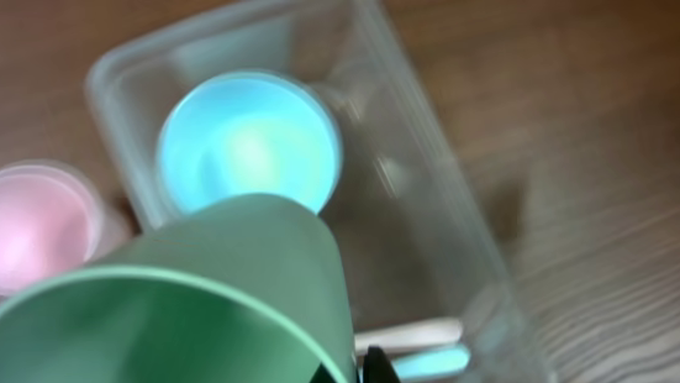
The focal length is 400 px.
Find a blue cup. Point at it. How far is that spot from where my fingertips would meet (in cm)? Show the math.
Where the fingertips would meet: at (355, 365), depth ~ 9.5 cm
Blue cup: at (251, 135), depth ~ 31.9 cm
Ahead = object depth - fingertip depth = 31.9 - 9.5 = 22.4 cm
Right of the fingertips ~ -8.6 cm
Down from the fingertips ~ -10.4 cm
Total distance = sqrt(ahead**2 + right**2 + down**2) = sqrt(22.4**2 + (-8.6)**2 + (-10.4)**2) = 26.2 cm
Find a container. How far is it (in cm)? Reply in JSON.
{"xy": [423, 265], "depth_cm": 35.3}
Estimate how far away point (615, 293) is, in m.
0.380
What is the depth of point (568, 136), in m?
0.394
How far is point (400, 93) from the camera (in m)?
0.370
